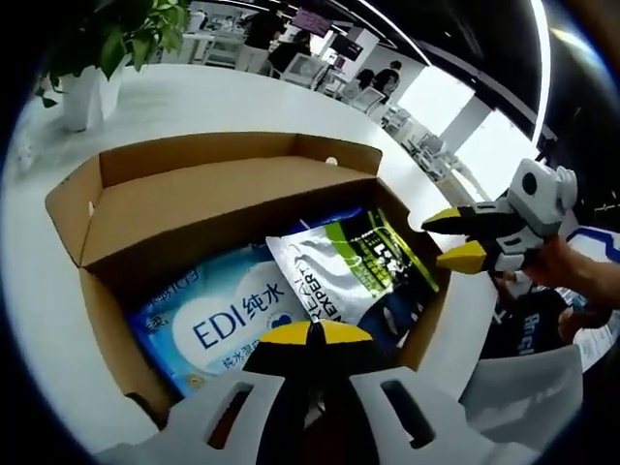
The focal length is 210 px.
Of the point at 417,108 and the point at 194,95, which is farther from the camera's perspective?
the point at 417,108

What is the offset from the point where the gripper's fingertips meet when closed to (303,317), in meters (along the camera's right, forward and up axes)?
(-0.008, 0.024, -0.016)

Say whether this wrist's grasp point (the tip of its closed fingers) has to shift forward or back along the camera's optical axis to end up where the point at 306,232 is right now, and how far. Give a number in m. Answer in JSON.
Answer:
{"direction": "forward", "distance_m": 0.037}

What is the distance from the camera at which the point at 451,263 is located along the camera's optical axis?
15.2 centimetres

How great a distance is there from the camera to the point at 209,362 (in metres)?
0.101

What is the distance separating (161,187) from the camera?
0.454 feet

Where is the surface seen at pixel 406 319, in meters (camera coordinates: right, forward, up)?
(0.074, 0.148, -0.073)

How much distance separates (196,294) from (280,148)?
0.827 feet

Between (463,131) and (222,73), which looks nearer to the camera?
(222,73)

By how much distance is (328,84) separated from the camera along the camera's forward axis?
2633 mm

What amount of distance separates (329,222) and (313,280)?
0.202ft

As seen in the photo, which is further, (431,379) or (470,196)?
(470,196)

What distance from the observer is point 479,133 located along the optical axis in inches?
127.15

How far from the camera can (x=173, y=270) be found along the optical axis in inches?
4.37

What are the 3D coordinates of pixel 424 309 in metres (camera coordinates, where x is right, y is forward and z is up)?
(0.103, 0.167, -0.076)

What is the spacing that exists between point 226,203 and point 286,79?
262.2cm

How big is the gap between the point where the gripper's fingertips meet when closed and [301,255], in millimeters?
40

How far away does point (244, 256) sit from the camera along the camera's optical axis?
0.495 feet

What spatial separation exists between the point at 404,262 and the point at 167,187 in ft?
0.751

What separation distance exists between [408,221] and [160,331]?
0.272m

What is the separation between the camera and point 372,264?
166 millimetres

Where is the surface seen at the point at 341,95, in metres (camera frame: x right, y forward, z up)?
(0.372, 2.643, 2.080)

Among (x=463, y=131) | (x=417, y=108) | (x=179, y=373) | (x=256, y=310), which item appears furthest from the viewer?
(x=417, y=108)

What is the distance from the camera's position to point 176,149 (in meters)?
0.181

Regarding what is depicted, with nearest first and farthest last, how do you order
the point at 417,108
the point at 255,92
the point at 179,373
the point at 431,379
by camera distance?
the point at 179,373 < the point at 431,379 < the point at 255,92 < the point at 417,108

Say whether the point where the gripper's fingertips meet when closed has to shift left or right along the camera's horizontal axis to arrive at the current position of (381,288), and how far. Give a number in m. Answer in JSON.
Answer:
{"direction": "right", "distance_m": 0.054}

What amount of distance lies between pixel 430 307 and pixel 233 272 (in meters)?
0.179
